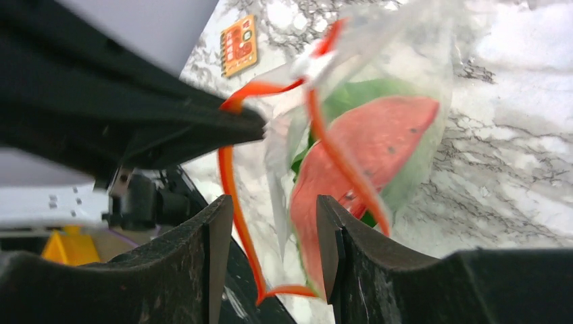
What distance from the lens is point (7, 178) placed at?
0.60m

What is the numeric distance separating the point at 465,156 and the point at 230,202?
279mm

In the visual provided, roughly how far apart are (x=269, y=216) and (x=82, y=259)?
55.6 cm

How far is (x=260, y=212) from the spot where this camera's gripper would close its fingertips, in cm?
31.8

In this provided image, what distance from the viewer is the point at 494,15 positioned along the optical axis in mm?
317

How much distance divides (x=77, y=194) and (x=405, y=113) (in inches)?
17.53

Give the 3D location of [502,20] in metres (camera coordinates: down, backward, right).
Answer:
(-0.155, -0.312, 0.230)

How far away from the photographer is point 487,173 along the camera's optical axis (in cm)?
29.7

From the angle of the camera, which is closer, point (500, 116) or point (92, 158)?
point (92, 158)

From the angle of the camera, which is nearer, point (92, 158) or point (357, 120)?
point (92, 158)

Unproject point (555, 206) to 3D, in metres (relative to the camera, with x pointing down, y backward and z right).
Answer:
(0.038, -0.263, 0.243)

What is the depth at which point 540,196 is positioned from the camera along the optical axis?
0.886ft

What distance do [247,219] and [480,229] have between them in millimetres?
316

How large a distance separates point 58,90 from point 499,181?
1.159 ft

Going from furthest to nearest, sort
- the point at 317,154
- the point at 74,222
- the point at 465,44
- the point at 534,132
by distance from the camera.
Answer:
the point at 74,222 > the point at 465,44 > the point at 534,132 > the point at 317,154

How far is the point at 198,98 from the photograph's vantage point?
0.479 ft

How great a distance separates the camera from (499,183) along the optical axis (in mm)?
290

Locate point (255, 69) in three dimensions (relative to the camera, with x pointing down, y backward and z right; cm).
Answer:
(-16.8, -51.8, -5.8)

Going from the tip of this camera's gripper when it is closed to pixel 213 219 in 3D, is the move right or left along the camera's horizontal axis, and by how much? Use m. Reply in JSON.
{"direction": "left", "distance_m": 0.021}

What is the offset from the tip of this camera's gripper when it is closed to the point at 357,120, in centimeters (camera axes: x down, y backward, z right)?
(-4.9, -5.5, 5.5)

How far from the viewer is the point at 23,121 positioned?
122mm

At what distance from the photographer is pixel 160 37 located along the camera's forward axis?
24.75 inches

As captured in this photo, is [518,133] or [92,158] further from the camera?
[518,133]

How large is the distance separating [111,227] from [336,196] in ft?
1.26

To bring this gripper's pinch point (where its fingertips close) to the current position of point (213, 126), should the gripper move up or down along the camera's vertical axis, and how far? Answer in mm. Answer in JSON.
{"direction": "up", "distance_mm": 37}

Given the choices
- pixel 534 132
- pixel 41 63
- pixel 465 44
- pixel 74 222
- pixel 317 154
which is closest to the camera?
pixel 41 63

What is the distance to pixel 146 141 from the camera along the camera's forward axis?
0.16 m
